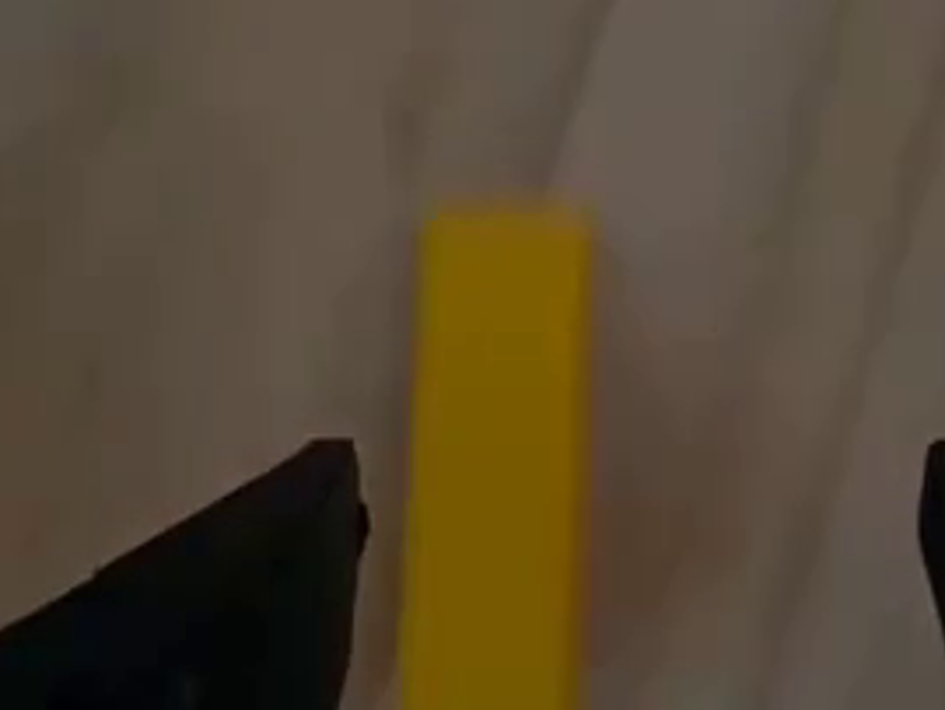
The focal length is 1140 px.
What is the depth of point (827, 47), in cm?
18.0
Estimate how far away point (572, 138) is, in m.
0.18
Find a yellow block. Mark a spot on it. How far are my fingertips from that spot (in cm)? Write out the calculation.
Where the fingertips would meet: pixel (662, 498), depth ≈ 11.0 cm
Yellow block: pixel (495, 466), depth ≈ 15.7 cm
Ahead = object depth - fingertip depth = 15.7 - 11.0 = 4.7 cm
Right of the fingertips ≈ -1.9 cm
Down from the fingertips ≈ 0.4 cm
Total distance = √(ahead² + right² + down²) = √(4.7² + (-1.9)² + 0.4²) = 5.1 cm
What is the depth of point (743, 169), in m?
0.18
